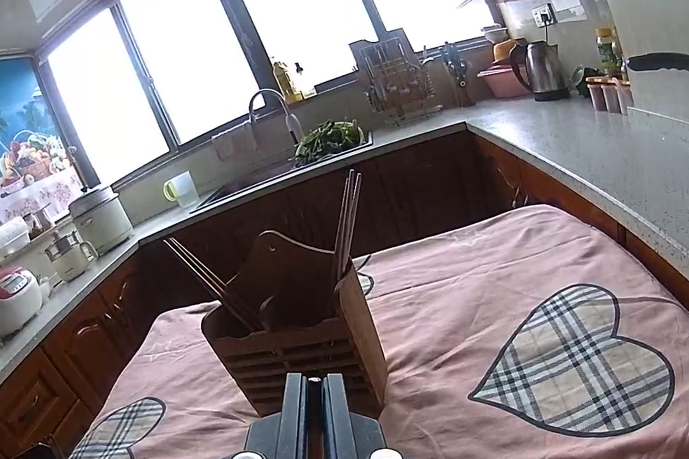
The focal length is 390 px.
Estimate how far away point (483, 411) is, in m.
0.310
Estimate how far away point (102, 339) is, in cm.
129.0
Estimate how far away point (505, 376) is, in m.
0.333
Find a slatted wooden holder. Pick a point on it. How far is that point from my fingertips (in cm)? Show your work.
Where the fingertips would meet: at (312, 390), depth ≈ 12.9 cm
Slatted wooden holder: at (285, 278), depth ≈ 38.6 cm
Forward = object depth - fingertip depth = 38.6 - 12.9 = 25.7 cm
Right of the fingertips ≈ -2.5 cm
Down from the fingertips ≈ -4.0 cm
Distance = √(forward² + right² + down²) = √(25.7² + (-2.5)² + (-4.0)²) = 26.1 cm
